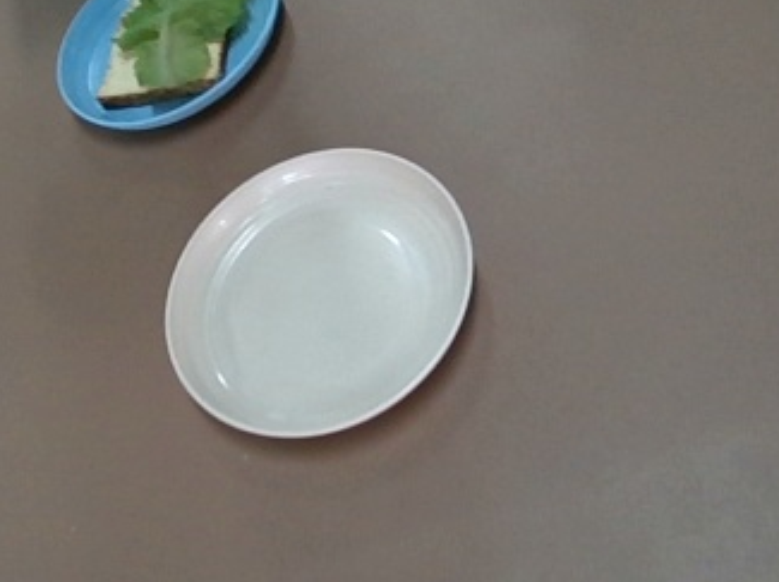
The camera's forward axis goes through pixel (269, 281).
Find the lettuce leaf in the camera frame (x right, y down, z forward) and report its coordinates in mm.
=> (-60, -220, 724)
